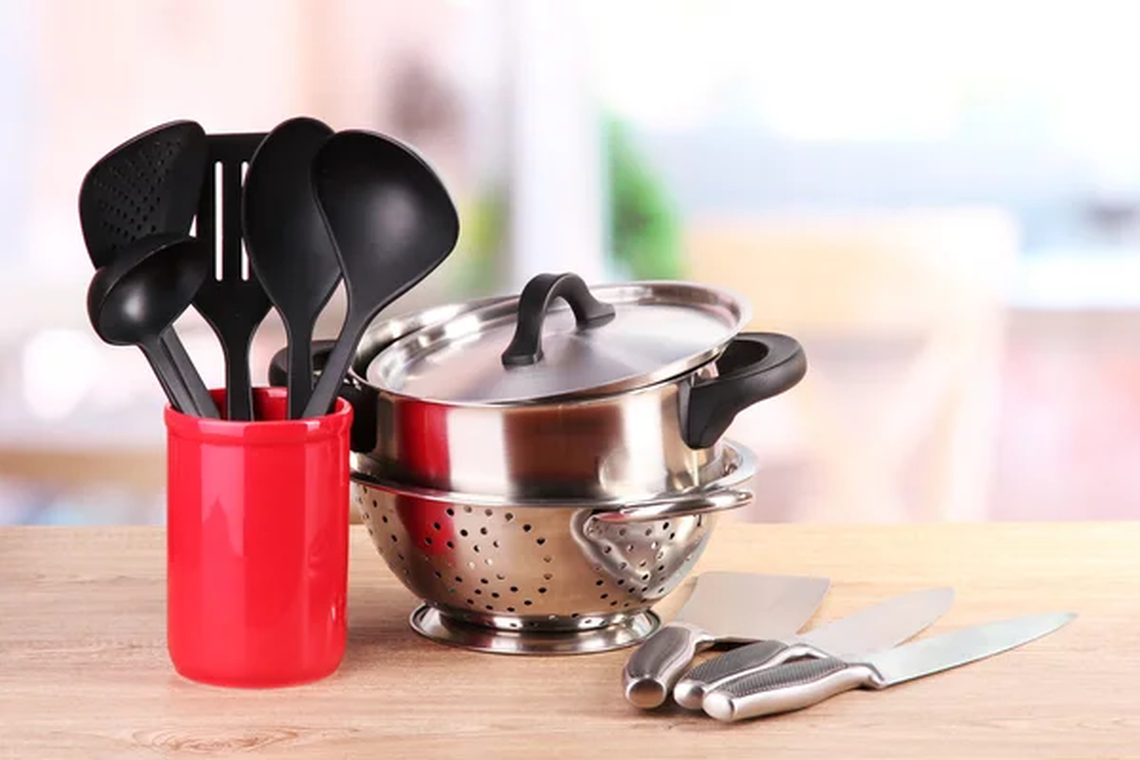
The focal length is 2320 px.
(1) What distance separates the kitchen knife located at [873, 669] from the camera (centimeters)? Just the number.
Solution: 144.2
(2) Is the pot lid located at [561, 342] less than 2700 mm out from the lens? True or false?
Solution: true
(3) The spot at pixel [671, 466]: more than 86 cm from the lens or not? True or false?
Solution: true
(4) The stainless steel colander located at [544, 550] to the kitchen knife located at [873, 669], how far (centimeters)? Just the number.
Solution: 21.7
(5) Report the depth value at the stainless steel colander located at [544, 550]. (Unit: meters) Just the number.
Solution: 1.441
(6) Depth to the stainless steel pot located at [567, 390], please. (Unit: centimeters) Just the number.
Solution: 141.5
